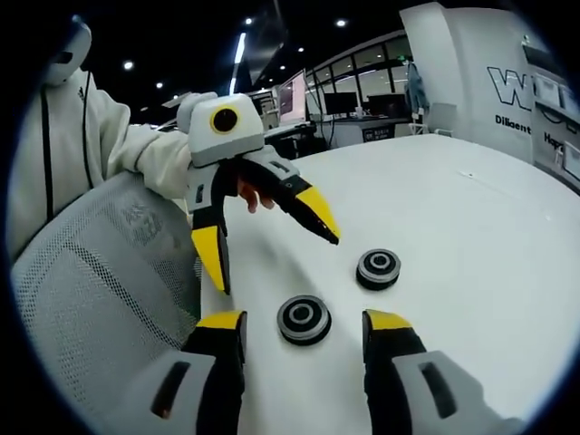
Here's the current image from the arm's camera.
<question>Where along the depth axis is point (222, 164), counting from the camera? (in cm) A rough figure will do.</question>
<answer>The depth is 18 cm.</answer>
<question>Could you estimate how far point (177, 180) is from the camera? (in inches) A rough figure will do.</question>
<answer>Estimated at 9 in.</answer>
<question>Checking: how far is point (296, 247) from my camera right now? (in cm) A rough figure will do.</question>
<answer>Approximately 24 cm.</answer>
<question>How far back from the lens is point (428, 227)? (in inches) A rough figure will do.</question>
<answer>Maybe 8 in.</answer>
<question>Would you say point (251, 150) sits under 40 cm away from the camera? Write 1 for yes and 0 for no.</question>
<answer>1</answer>
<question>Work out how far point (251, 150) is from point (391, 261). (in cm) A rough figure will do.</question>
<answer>Around 18 cm, point to point.</answer>
